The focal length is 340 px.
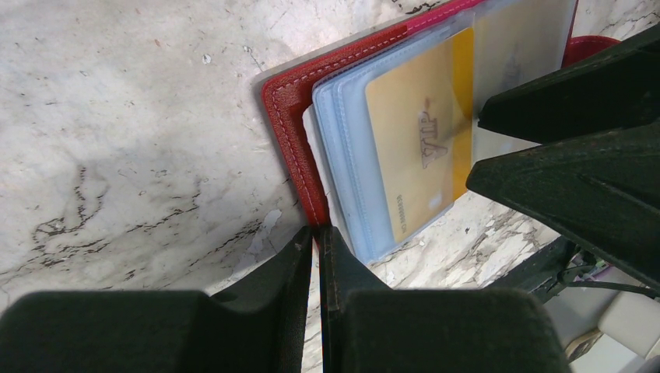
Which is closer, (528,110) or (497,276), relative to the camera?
(528,110)

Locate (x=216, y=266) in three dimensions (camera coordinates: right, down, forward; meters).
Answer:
(-0.047, 0.031, 0.135)

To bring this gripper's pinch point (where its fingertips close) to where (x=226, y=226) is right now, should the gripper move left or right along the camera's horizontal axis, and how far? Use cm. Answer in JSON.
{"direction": "left", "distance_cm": 3.3}

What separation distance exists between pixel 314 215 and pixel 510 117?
0.101m

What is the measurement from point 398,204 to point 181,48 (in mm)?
104

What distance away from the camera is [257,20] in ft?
0.322

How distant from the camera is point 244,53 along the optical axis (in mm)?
101

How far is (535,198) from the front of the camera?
0.394ft

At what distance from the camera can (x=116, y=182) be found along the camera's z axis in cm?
10.1

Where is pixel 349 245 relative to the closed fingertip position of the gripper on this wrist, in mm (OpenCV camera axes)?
(14, 6, 3)

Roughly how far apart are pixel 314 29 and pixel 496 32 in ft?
0.273

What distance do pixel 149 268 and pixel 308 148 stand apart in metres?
0.072

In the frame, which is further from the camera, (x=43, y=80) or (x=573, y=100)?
(x=573, y=100)

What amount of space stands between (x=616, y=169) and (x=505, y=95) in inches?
2.44

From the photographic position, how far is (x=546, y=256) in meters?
0.332

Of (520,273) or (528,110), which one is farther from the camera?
(520,273)

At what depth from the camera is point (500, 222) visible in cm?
24.6

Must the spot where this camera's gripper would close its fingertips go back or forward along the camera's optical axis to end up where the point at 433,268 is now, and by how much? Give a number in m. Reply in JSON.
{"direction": "forward", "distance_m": 0.079}

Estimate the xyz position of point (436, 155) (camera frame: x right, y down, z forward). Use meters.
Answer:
(0.046, -0.016, 0.152)

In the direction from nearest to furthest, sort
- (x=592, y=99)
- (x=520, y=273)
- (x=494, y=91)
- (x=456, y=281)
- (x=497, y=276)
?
(x=592, y=99) < (x=494, y=91) < (x=456, y=281) < (x=497, y=276) < (x=520, y=273)

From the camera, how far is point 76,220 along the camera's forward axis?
100mm

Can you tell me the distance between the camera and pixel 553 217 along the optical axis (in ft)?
0.399

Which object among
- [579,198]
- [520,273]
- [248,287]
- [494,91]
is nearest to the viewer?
[248,287]

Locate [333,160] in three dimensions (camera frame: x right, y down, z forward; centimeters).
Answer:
(0.0, -1.1, 12.3)

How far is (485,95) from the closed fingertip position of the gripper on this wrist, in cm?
10.0

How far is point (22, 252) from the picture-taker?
9.7 cm
